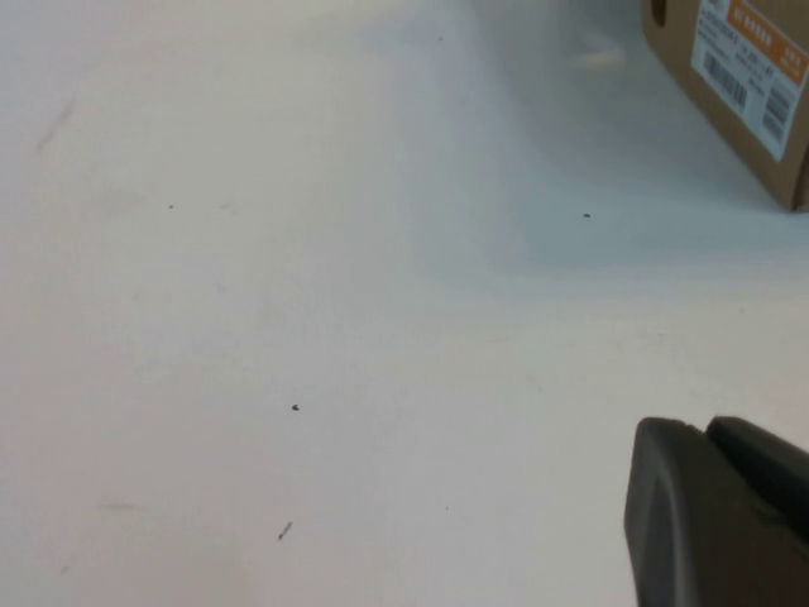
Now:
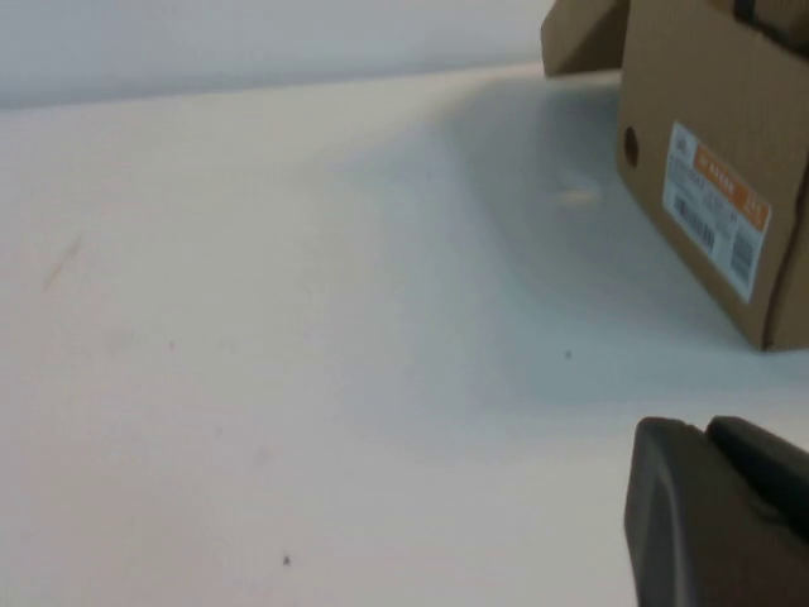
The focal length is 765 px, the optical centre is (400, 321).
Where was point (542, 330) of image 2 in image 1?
[563, 195]
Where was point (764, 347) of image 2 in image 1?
[794, 207]
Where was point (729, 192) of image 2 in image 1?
[766, 45]
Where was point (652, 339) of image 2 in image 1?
[677, 203]
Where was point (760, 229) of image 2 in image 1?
[798, 82]
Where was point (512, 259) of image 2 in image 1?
[531, 124]
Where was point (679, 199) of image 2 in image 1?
[709, 56]
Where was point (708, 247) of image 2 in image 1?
[739, 105]
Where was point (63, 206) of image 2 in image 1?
[56, 71]
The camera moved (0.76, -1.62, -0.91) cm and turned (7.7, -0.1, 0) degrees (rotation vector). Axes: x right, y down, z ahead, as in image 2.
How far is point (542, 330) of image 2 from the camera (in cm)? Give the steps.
Match in image 1: (563, 195)
Lens distortion: small
Without the rotation = (563, 195) rotated by (-7.7, 0.1, 0) degrees = (562, 299)
Shift in y = 299 - 330 = -31 px
Pixels from centre = 299 - 321 = -22 px
Depth = (focal length × move down - pixels from centre × move ahead) / shift = (765 × (-1.62) - (-22) × (-0.91)) / (-31) = (-1239.3 - 20.02) / (-31) = -1259.32 / (-31) = 40.6 cm
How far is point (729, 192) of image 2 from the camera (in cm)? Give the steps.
Match in image 1: (766, 45)
Lens distortion: small
Without the rotation = (766, 45) rotated by (-7.7, 0.1, 0) degrees = (754, 156)
Shift in y = 156 - 192 = -36 px
Pixels from centre = 156 - 321 = -165 px
Depth = (focal length × move down - pixels from centre × move ahead) / shift = (765 × (-1.62) - (-165) × (-0.91)) / (-36) = (-1239.3 - 150.15) / (-36) = -1389.45 / (-36) = 38.6 cm
